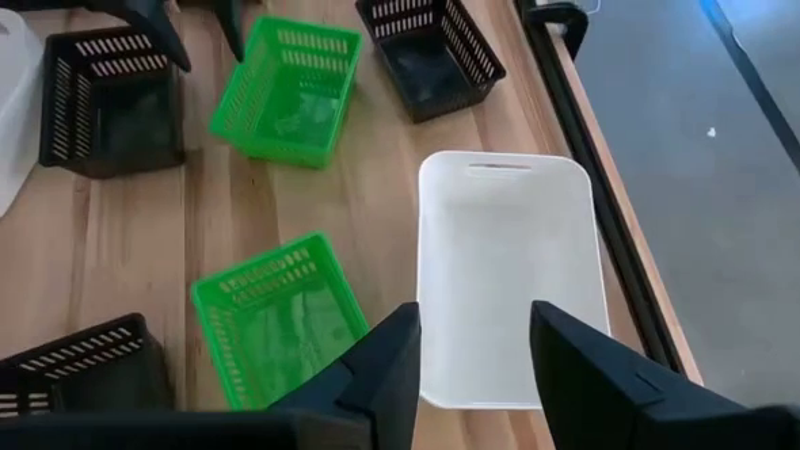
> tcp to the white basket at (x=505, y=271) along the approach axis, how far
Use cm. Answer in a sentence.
The white basket at (x=505, y=271) is 29.4 cm ahead.
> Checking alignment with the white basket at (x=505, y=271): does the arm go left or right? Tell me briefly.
Right, that's it.
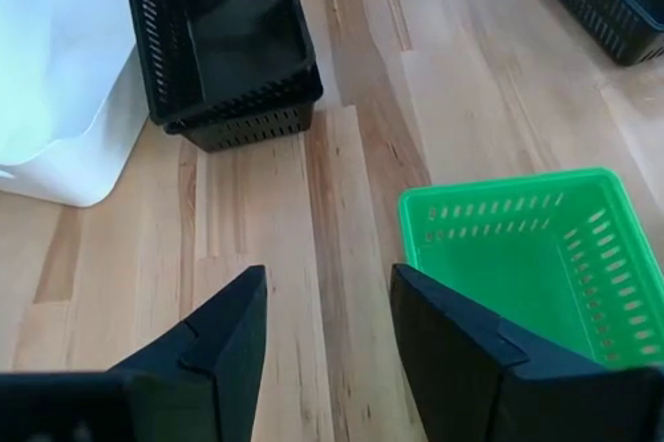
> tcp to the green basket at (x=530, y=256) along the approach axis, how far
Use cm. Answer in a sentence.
The green basket at (x=530, y=256) is 15.0 cm ahead.
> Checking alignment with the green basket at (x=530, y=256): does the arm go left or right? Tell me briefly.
Right, that's it.
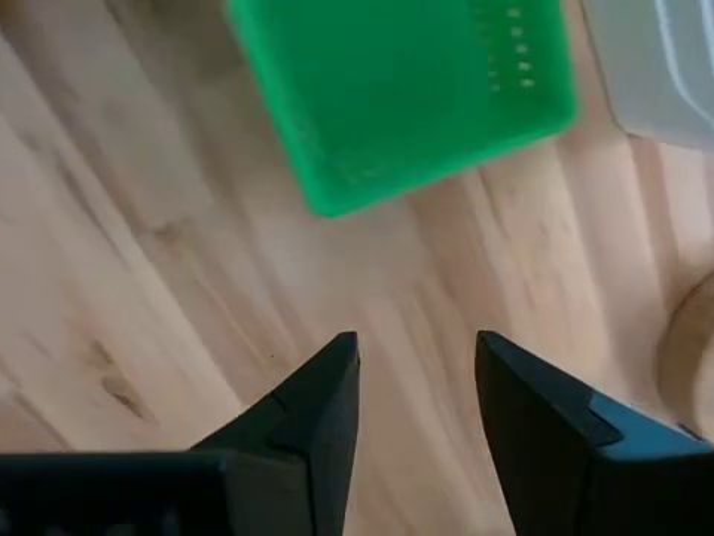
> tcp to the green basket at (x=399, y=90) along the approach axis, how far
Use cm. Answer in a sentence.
The green basket at (x=399, y=90) is 15.8 cm ahead.
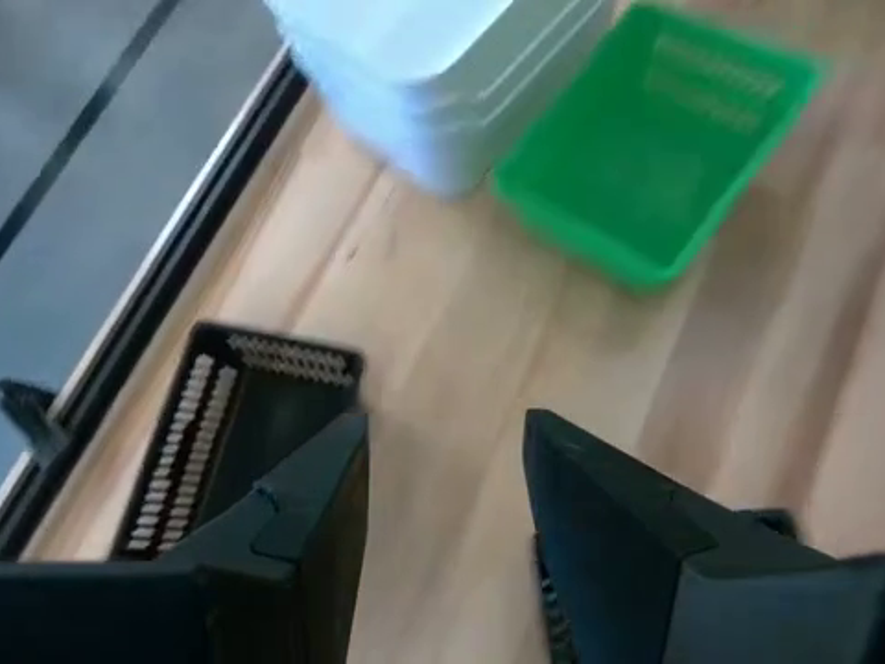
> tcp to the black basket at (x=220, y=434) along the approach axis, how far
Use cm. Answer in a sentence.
The black basket at (x=220, y=434) is 24.0 cm ahead.
